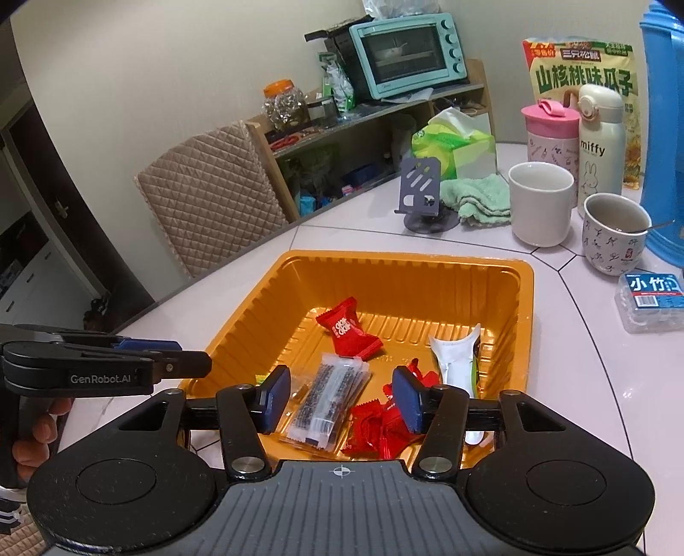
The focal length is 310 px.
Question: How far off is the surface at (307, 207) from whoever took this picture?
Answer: about 42.0 inches

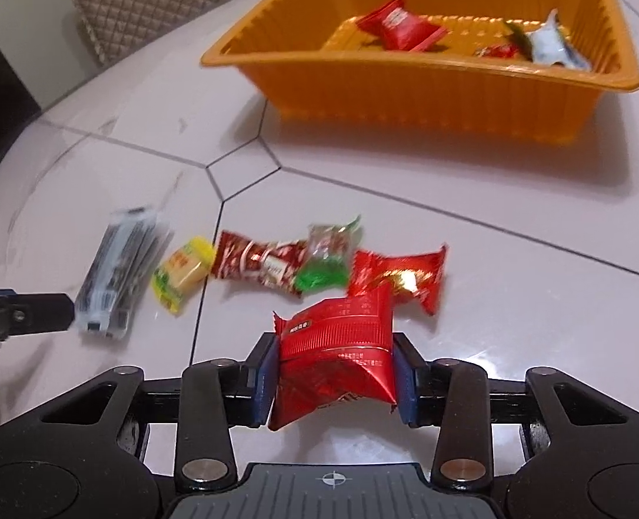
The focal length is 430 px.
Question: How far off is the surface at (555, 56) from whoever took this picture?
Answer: about 9.5 inches

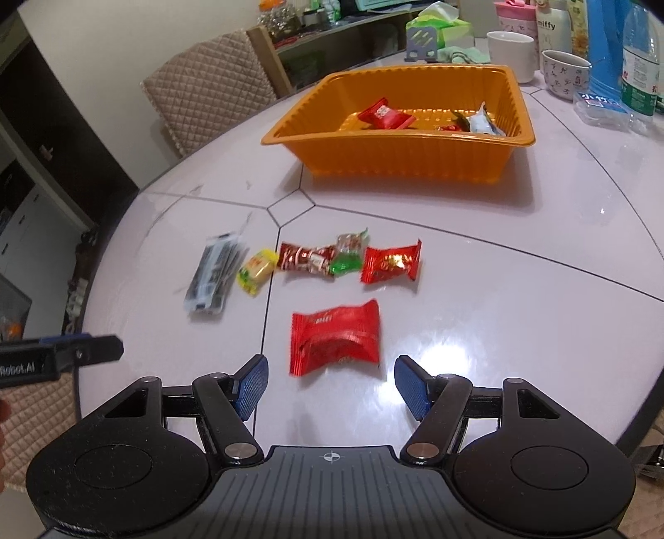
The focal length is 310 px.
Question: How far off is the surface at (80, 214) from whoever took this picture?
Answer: about 89.6 inches

